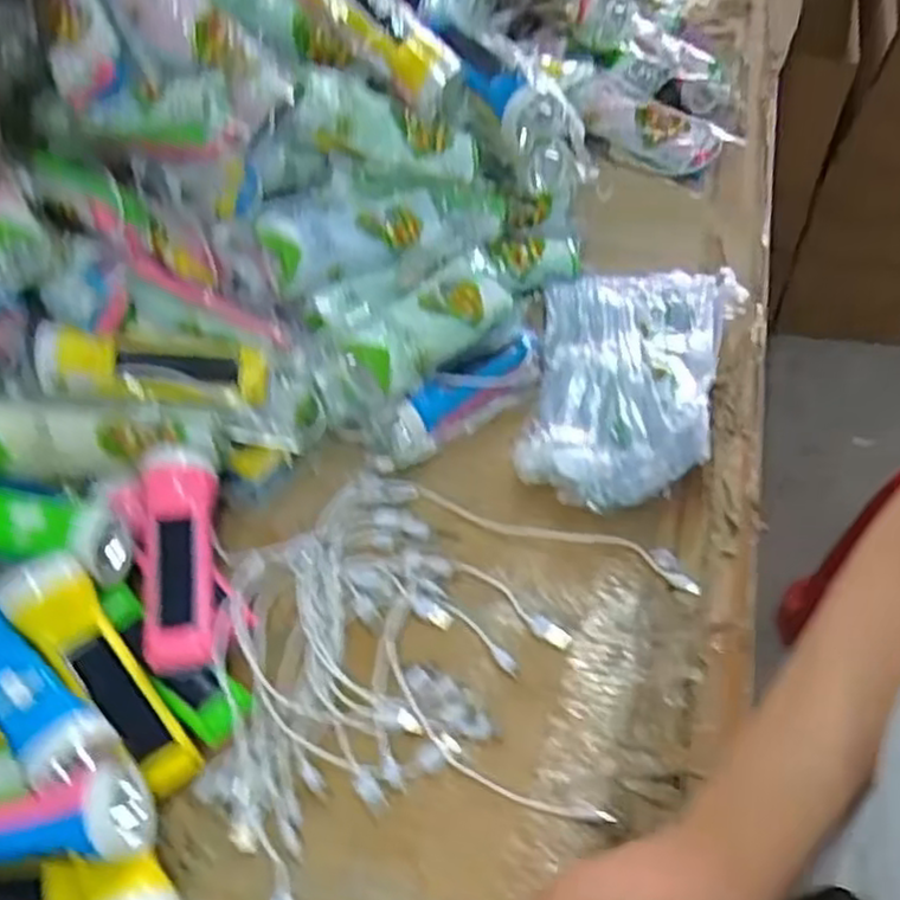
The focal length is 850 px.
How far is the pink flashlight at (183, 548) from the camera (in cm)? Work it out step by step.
Edge pixels: (179, 450), (177, 673)
Actual size ≈ 15.6 cm
Size in the image = √((179 − 177)² + (673 − 450)²) = 223 px
Distance from the camera = focal length × actual size / size in the image = 850 × 15.6 / 223 = 59.5 cm
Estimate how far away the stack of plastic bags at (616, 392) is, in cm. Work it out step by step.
Edge pixels: (630, 275), (630, 507)
Actual size ≈ 19.3 cm
Size in the image = 507 − 275 = 232 px
Distance from the camera = focal length × actual size / size in the image = 850 × 19.3 / 232 = 70.7 cm
